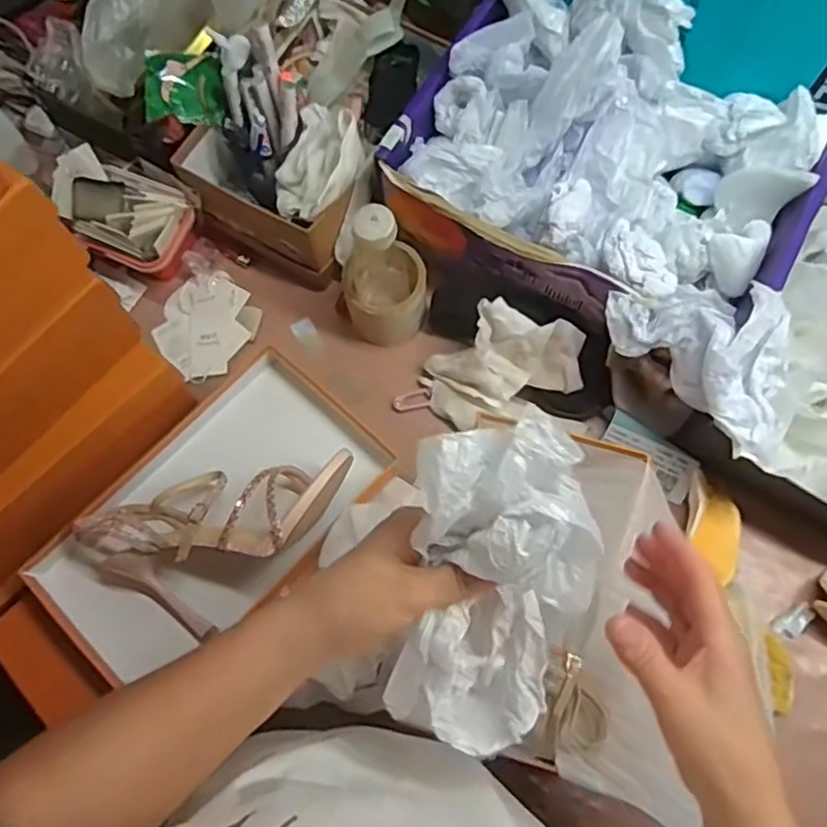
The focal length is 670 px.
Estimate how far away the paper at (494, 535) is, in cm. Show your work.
Endpoints: (532, 413), (481, 758)
Real size ≈ 19.6 cm
Size in the image = sqrt((532 - 481)^2 + (758 - 413)^2) = 349 px
Depth = focal length * real size / size in the image = 670 * 19.6 / 349 = 37.6 cm
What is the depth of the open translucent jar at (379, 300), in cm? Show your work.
Endpoints: (395, 241), (395, 345)
Real size ≈ 11.4 cm
Size in the image = 345 - 241 = 104 px
Depth = focal length * real size / size in the image = 670 * 11.4 / 104 = 73.4 cm
